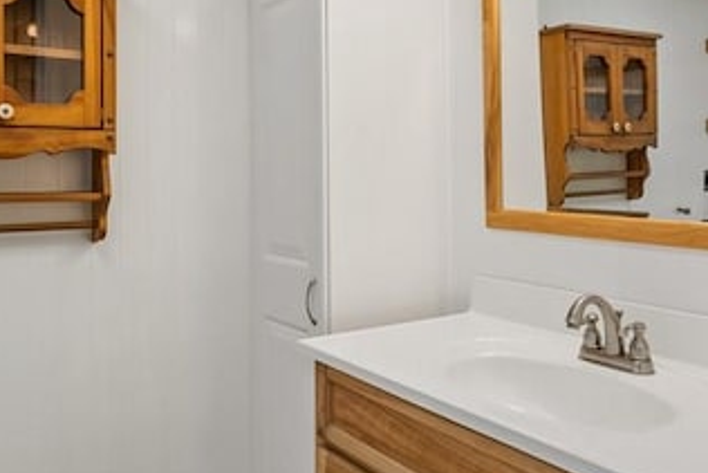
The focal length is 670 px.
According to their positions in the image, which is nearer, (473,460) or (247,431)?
(473,460)

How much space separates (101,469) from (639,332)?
150 centimetres

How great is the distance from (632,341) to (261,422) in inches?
47.0

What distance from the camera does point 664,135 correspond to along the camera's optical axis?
159 cm

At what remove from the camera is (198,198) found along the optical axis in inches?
82.9

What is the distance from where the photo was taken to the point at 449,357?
62.0 inches

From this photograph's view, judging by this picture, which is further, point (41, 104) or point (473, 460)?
point (41, 104)

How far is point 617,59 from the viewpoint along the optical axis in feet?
5.51

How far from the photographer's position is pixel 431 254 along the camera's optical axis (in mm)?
2063

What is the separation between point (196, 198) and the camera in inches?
82.7

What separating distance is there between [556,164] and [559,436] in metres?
0.90

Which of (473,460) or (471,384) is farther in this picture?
(471,384)

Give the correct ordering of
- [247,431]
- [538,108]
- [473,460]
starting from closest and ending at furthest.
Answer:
1. [473,460]
2. [538,108]
3. [247,431]

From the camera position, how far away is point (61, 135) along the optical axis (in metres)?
1.69

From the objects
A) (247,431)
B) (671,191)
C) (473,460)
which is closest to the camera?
(473,460)

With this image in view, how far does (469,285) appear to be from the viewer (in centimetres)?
203

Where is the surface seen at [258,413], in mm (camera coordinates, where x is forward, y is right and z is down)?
(2208, -311, 561)

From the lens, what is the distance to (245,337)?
2227mm

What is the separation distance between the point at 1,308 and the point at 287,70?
1.03 meters

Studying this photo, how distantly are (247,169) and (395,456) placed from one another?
43.5 inches

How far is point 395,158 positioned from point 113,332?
976 mm

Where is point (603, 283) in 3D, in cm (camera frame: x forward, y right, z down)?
(169, 60, 11)

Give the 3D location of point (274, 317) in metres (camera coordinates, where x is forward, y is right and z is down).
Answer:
(2.08, -0.25, 0.24)
